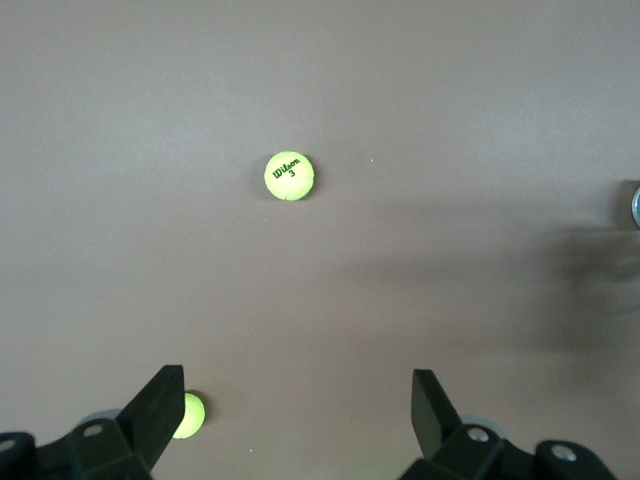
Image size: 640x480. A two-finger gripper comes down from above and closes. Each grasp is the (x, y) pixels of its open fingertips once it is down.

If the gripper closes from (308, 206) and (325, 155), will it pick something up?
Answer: No

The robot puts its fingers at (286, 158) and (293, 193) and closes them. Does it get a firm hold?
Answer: No

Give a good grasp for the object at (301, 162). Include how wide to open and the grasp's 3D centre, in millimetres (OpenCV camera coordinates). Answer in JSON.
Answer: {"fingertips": [[284, 145], [294, 205]], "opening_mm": 86, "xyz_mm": [-47, -97, 550]}

